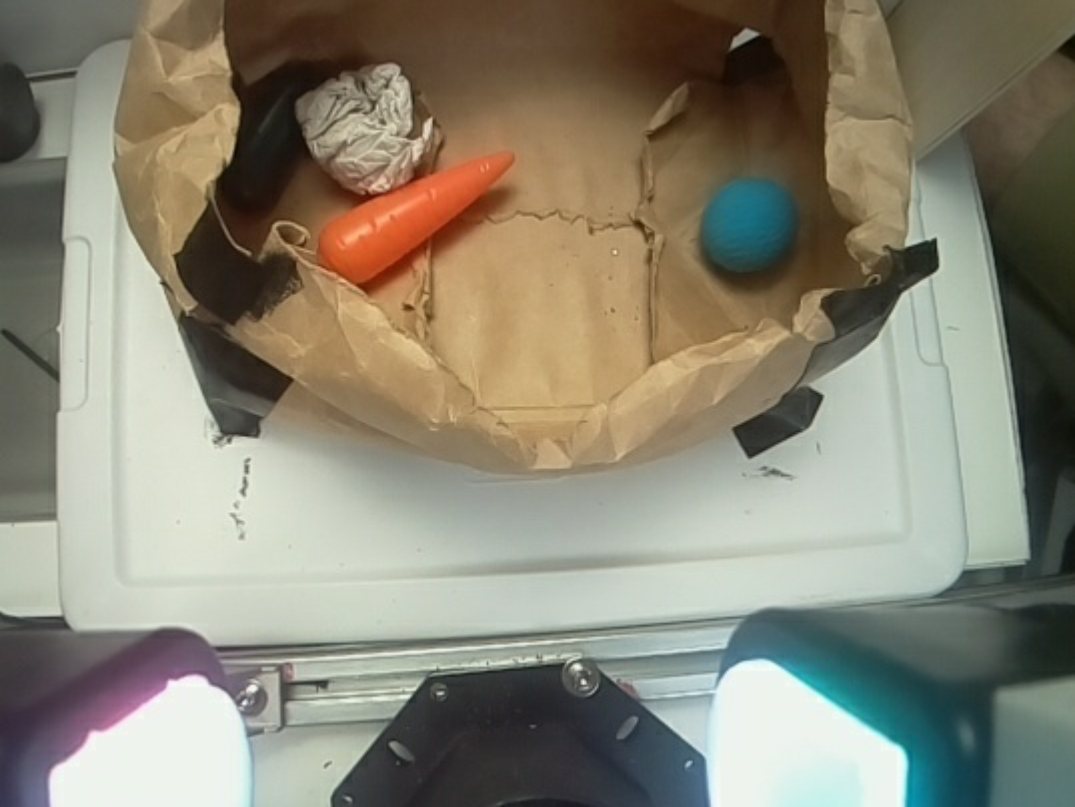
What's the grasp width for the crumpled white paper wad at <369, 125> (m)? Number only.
0.052
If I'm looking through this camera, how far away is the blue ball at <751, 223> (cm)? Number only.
27.2
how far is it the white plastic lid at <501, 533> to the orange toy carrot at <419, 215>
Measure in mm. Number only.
145
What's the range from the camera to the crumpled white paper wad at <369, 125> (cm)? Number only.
28.0
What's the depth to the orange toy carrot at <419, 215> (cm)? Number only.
28.8
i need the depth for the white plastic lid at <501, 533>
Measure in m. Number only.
0.294
